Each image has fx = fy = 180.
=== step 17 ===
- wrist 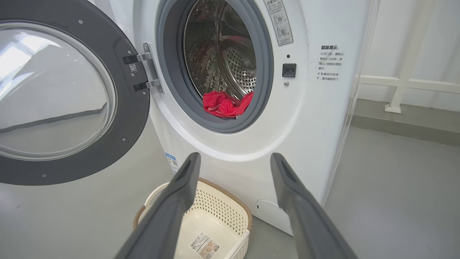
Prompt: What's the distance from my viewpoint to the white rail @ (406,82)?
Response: 89.7 cm

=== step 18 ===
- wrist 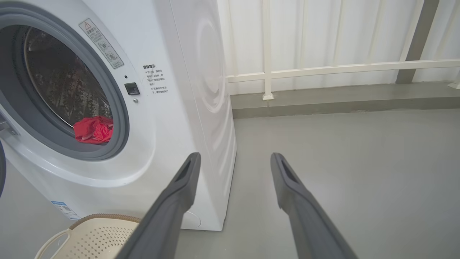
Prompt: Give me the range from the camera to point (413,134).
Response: 83.6 cm

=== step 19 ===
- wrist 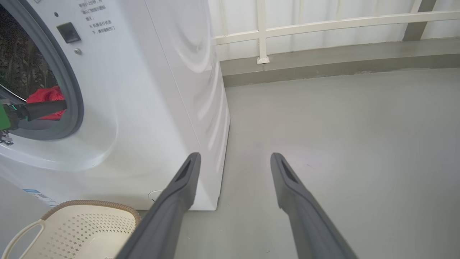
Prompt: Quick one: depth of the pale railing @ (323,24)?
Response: 97.5 cm

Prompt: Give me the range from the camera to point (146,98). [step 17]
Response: 55.2 cm

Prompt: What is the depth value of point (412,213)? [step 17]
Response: 55.6 cm

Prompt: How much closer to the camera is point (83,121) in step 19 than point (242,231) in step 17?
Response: 21.1 cm

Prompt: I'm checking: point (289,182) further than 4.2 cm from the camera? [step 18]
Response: yep

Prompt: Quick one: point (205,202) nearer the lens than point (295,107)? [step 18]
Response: yep

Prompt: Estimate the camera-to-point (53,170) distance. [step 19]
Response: 43.0 cm

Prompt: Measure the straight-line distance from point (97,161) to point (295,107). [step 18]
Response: 106.4 cm

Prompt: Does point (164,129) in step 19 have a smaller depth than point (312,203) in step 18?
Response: nope

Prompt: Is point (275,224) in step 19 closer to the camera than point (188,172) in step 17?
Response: nope

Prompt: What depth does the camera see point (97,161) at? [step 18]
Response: 47.1 cm

